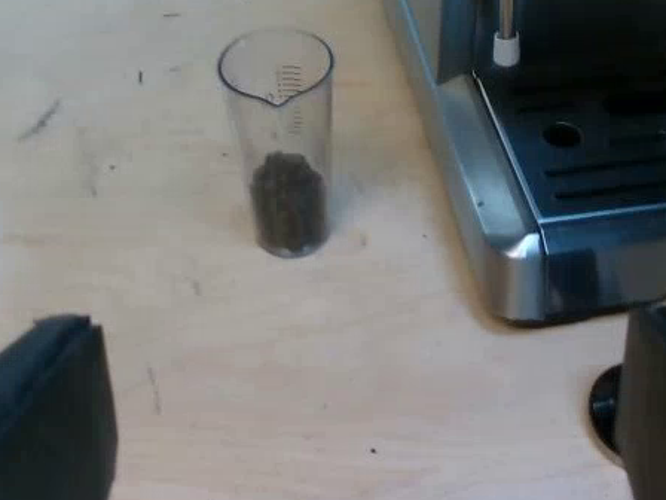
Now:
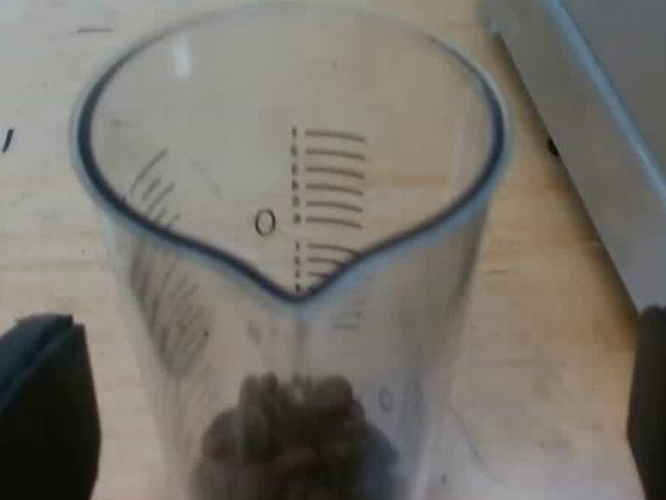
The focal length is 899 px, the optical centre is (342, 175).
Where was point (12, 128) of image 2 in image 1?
[141, 70]
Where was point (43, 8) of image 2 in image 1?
[140, 3]
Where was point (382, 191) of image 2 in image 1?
[307, 83]
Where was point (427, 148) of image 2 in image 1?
[318, 68]
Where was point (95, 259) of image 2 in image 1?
[194, 127]
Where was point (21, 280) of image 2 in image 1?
[163, 138]
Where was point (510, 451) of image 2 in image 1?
[374, 188]
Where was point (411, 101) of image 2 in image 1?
[311, 54]
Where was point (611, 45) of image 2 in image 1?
[415, 18]
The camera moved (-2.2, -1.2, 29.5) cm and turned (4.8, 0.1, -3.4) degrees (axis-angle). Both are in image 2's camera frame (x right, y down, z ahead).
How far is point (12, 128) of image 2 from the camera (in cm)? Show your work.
Same point in image 1: (141, 70)
Lens distortion: small
Corrected for the turn = (141, 70) rotated by (-4.8, -0.1, 3.4) degrees = (145, 134)
Disparity in x = 145 − 12 = 133 px
Pixels from centre = 145 − 342 = -197 px
Depth = (focal length × move right − pixels from centre × move ahead) / disparity = (899 × (-2.2) − (-197) × 29.5) / 133 = (-1977.8 − (-5811.5)) / 133 = 3833.7 / 133 = 28.8 cm
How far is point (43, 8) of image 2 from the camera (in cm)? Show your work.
Same point in image 1: (140, 3)
Lens distortion: small
Corrected for the turn = (140, 3) rotated by (-4.8, -0.1, 3.4) degrees = (149, 68)
Disparity in x = 149 − 43 = 106 px
Pixels from centre = 149 − 342 = -193 px
Depth = (focal length × move right − pixels from centre × move ahead) / disparity = (899 × (-2.2) − (-193) × 29.5) / 106 = (-1977.8 − (-5693.5)) / 106 = 3715.7 / 106 = 35.1 cm
